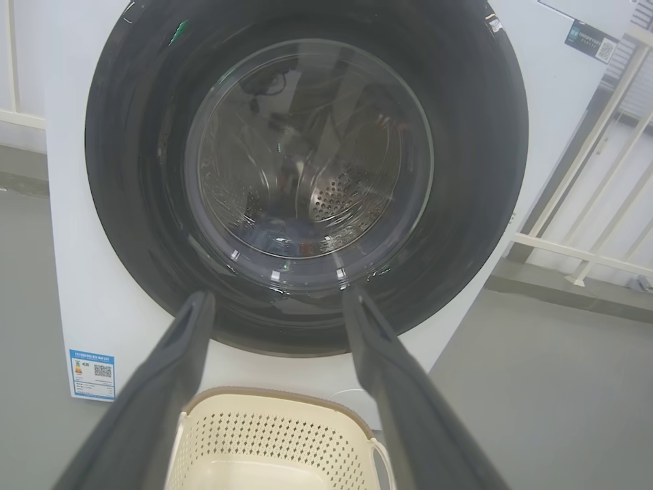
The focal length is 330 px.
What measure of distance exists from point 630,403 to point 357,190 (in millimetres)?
1107

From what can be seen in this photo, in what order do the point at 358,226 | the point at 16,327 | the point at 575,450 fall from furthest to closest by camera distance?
the point at 575,450 > the point at 16,327 > the point at 358,226

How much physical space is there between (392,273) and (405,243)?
42 mm

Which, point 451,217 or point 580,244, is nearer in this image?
point 451,217

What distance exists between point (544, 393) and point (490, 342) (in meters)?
0.18

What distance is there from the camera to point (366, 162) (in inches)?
16.03

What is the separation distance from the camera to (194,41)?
28.0 cm

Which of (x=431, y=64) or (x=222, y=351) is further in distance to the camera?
(x=222, y=351)

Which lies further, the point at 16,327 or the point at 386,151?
the point at 16,327

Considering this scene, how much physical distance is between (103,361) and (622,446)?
44.10 inches

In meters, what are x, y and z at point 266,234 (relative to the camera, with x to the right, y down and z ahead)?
(-0.078, -0.013, 0.431)

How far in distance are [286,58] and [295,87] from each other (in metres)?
0.03

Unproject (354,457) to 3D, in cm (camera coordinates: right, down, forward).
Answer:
(4.0, 31.3, 49.7)

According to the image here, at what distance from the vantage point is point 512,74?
1.093 ft

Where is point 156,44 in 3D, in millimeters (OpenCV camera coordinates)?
(-149, -176, 268)

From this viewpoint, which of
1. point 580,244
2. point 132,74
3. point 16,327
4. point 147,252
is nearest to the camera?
point 132,74

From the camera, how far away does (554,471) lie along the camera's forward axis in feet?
2.28

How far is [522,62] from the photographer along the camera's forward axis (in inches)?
14.31

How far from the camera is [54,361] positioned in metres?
0.53

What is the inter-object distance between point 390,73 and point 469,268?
0.821 feet

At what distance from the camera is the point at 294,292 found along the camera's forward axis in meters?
0.44

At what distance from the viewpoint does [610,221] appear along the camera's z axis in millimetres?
1318

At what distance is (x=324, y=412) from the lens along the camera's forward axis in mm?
508
